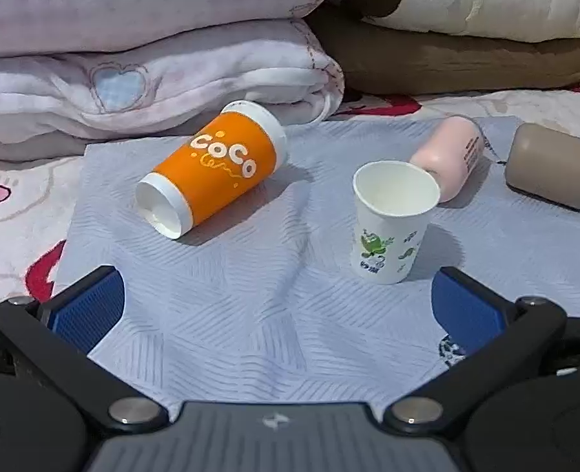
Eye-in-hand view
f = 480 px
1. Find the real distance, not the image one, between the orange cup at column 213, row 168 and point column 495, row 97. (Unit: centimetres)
56.4 cm
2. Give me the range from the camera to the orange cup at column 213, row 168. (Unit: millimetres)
406 mm
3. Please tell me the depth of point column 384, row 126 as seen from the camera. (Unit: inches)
23.1 in
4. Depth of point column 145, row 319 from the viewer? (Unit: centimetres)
34.2 cm
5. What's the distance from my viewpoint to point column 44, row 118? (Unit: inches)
18.8 in
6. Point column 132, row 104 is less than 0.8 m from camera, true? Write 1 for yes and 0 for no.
1
